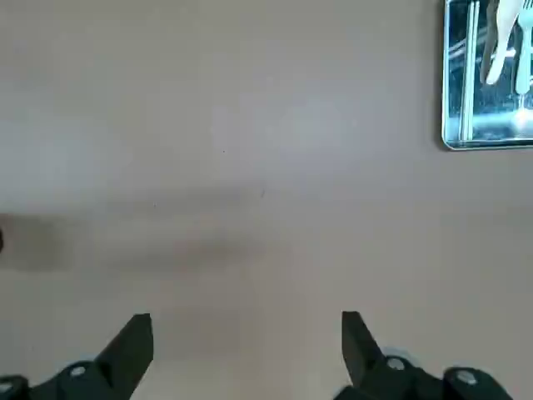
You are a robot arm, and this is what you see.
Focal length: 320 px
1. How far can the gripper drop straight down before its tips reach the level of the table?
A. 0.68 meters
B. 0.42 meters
B
